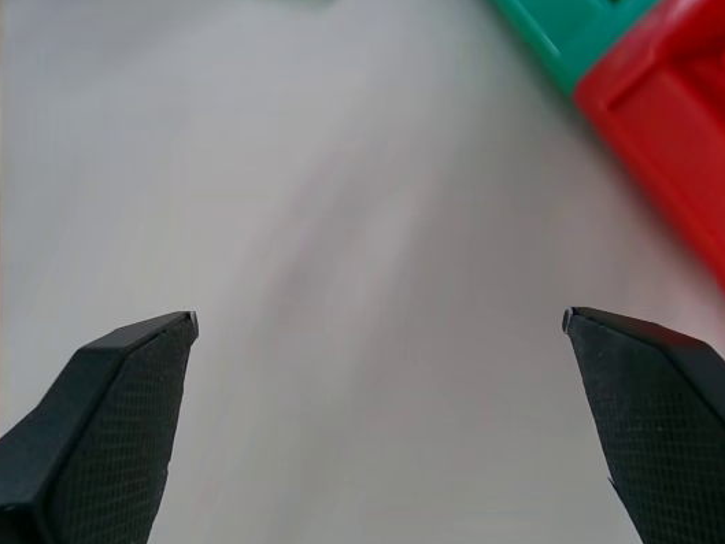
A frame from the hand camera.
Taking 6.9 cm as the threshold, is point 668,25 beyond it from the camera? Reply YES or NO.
YES
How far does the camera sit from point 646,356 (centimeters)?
7.7 cm
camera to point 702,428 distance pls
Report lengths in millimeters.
65 mm
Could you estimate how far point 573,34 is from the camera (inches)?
7.1 in
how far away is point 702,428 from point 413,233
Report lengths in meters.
0.144 m
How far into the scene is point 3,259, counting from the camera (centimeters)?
21.4 cm
